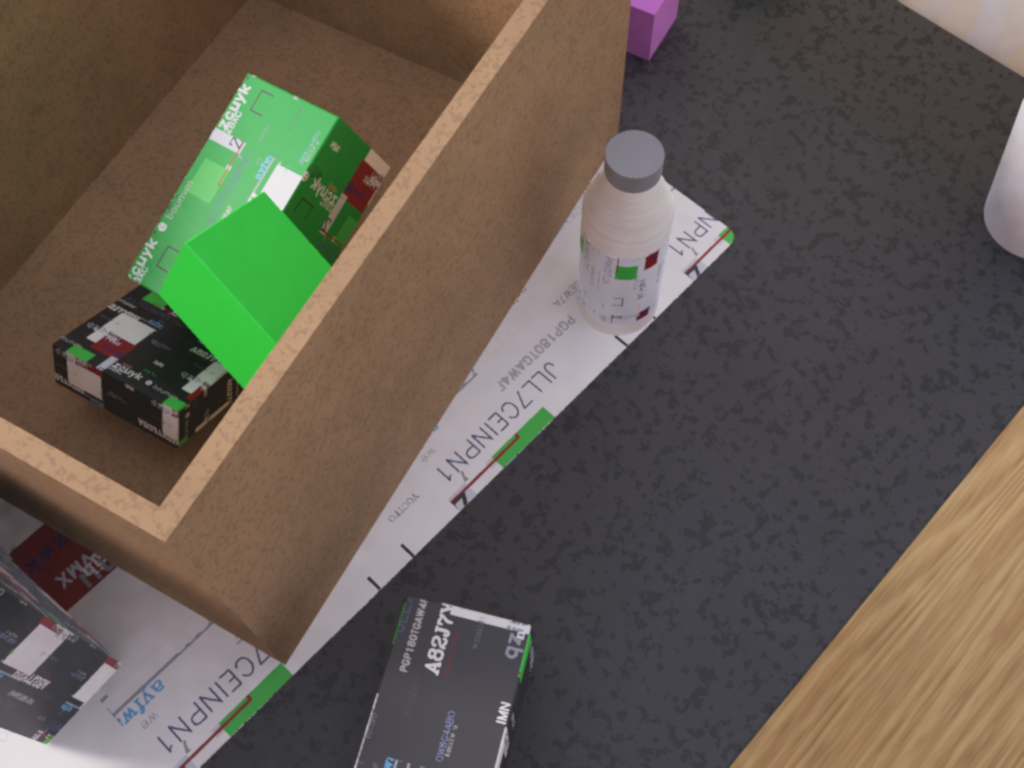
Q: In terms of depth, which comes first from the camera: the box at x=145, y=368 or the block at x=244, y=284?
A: The block
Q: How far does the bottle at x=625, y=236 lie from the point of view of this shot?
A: Around 606 millimeters
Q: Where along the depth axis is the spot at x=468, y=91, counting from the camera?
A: Around 510 millimeters
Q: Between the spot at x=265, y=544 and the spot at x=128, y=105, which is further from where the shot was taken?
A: The spot at x=128, y=105
